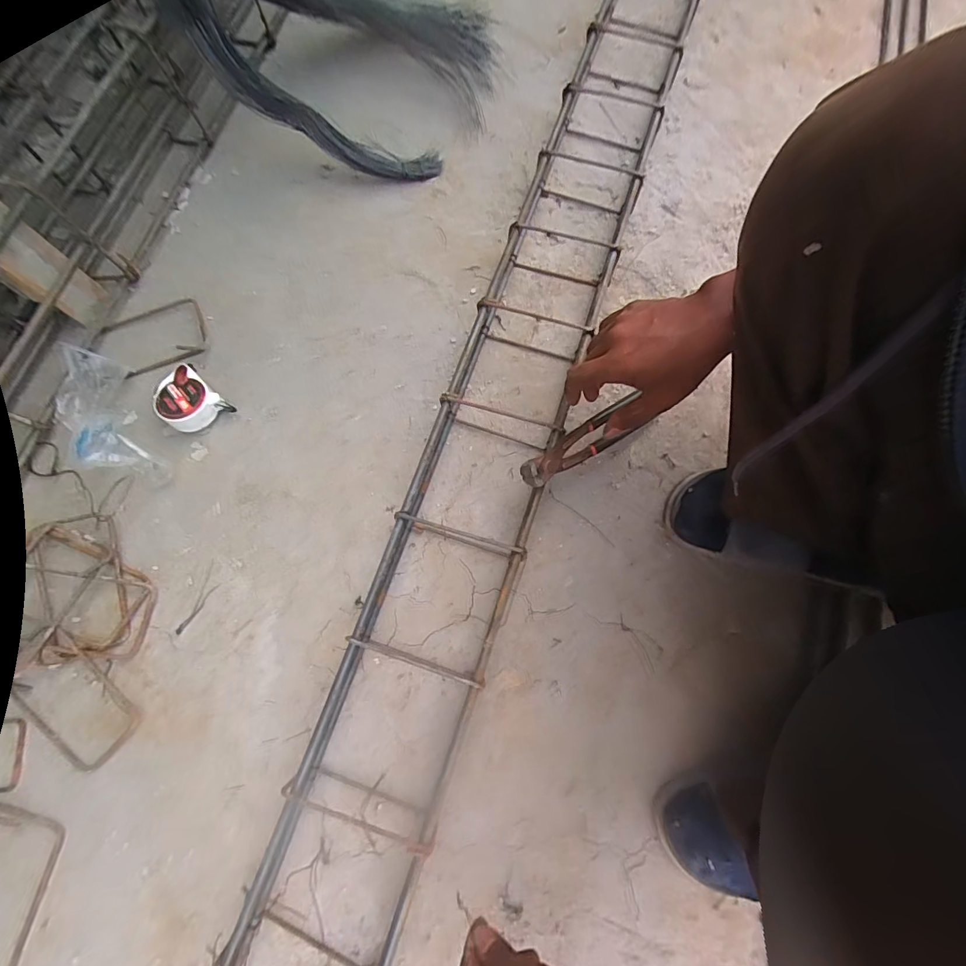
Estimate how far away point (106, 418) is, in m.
0.509
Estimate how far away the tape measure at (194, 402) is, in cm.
56.4
